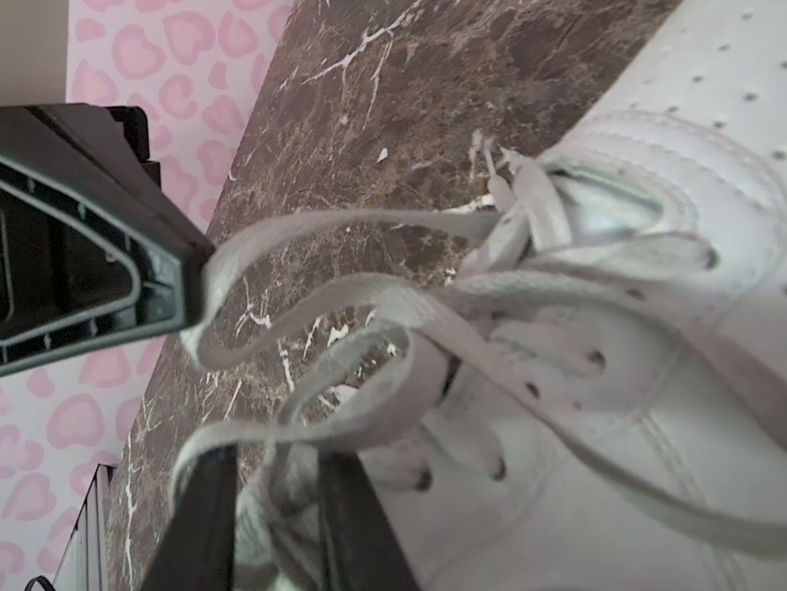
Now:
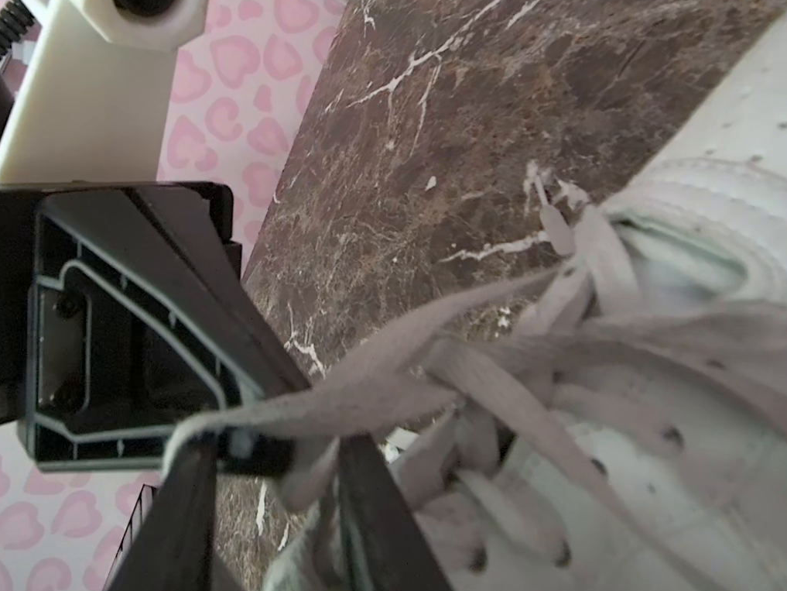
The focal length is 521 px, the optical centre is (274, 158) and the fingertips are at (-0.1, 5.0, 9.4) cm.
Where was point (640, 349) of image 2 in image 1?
[570, 283]
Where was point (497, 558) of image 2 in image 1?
[440, 477]
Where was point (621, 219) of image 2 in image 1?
[555, 169]
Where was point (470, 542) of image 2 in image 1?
[415, 465]
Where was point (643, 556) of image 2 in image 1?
[568, 466]
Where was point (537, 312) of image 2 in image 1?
[479, 256]
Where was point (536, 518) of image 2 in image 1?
[476, 439]
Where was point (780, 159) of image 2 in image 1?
[693, 109]
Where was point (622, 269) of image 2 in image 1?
[555, 213]
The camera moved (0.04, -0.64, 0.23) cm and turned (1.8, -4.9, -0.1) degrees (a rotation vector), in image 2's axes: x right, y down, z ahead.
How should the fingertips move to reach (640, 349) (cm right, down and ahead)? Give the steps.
Match in image 1: (570, 283)
Lens distortion: small
With the camera's turn undone = (570, 283) rotated by (-1.8, 4.9, 0.1) degrees = (635, 308)
Shift in y = 308 − 349 = -41 px
Pixels from centre = 308 − 158 = 150 px
Depth = (focal length × move down − pixels from centre × move ahead) ÷ shift = (521 × (-0.64) − 150 × 0.23) ÷ (-41) = (-333.44 − 34.5) ÷ (-41) = -367.94 ÷ (-41) = 9.0 cm
Right of the camera ≈ 6.3 cm
Down from the camera ≈ 3.1 cm
Offset = (right, down, depth) − fingertips = (6.3, 3.1, 9.0) − (-0.1, 5.0, 9.4) = (6.4, -1.9, -0.4) cm
Between the fingers? no
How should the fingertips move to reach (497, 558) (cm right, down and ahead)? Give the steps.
Match in image 1: (440, 477)
Lens distortion: small
With the camera's turn undone = (440, 477) rotated by (-1.8, 4.9, 0.1) degrees = (494, 511)
Shift in y = 511 − 558 = -47 px
Pixels from centre = 511 − 158 = 353 px
Depth = (focal length × move down − pixels from centre × move ahead) ÷ shift = (521 × (-0.64) − 353 × 0.23) ÷ (-47) = (-333.44 − 81.19) ÷ (-47) = -414.63 ÷ (-47) = 8.8 cm
Right of the camera ≈ 3.8 cm
Down from the camera ≈ 6.3 cm
Offset = (right, down, depth) − fingertips = (3.8, 6.3, 8.8) − (-0.1, 5.0, 9.4) = (3.9, 1.3, -0.6) cm
Between the fingers? maybe
